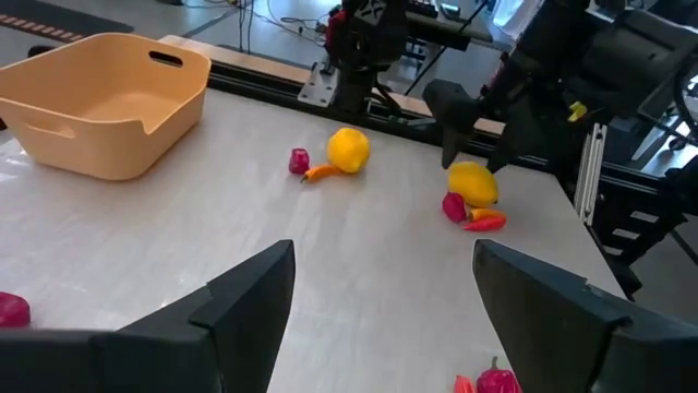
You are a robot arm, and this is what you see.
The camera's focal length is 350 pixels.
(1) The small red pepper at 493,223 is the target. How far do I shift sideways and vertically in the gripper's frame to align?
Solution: 16.0 centimetres to the right and 11.6 centimetres down.
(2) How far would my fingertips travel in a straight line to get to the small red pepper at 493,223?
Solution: 35.6 centimetres.
